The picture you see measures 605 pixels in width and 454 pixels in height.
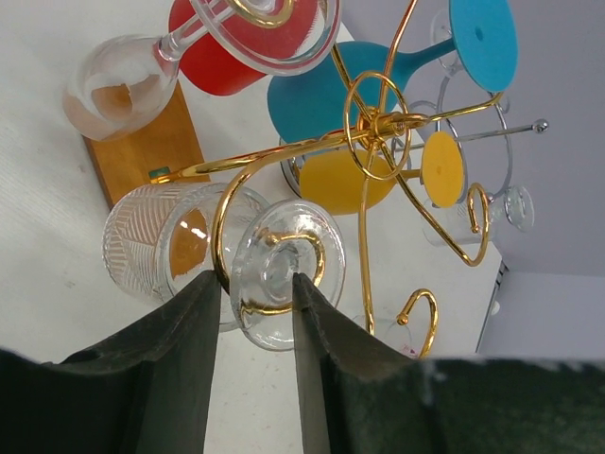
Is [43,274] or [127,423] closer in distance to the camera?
[127,423]

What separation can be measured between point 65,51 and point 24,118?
8.4 cm

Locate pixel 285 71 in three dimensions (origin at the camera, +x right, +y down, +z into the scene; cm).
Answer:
(-0.6, -5.4, 14.3)

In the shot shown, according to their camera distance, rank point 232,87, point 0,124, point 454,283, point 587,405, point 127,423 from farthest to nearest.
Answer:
point 454,283 → point 0,124 → point 232,87 → point 127,423 → point 587,405

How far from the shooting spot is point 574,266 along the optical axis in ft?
3.22

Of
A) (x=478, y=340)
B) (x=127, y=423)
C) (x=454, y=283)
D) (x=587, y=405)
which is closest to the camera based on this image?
(x=587, y=405)

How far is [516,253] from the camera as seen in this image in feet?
3.40

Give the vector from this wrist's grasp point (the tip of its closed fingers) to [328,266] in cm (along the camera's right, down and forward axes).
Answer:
(2.7, -0.4, 0.9)

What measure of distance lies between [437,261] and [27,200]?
0.73 m

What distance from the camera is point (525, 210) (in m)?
0.49

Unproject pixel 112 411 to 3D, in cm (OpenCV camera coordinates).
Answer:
(-2.4, 2.3, 4.8)

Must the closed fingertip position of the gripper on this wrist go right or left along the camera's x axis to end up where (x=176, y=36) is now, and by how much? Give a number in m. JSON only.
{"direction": "left", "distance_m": 0.042}

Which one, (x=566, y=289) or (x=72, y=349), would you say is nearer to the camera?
(x=72, y=349)

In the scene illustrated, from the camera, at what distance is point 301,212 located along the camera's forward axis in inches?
5.82

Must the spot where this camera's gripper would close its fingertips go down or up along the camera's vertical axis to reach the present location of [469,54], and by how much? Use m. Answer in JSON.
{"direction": "up", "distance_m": 0.116}

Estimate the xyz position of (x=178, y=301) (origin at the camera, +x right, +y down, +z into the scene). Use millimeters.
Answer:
(-33, 20, 106)

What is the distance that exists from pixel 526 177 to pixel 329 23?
0.78 meters

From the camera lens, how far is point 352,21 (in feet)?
2.25

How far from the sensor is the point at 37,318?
1.236 ft

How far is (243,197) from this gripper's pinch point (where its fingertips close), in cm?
3.0

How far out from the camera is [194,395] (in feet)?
0.30

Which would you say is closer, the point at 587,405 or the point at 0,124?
the point at 587,405

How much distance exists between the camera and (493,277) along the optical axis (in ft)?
3.36

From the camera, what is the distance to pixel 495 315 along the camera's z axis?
3.487 ft

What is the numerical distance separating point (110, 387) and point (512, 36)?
0.30 m

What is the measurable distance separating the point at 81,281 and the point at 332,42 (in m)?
0.37
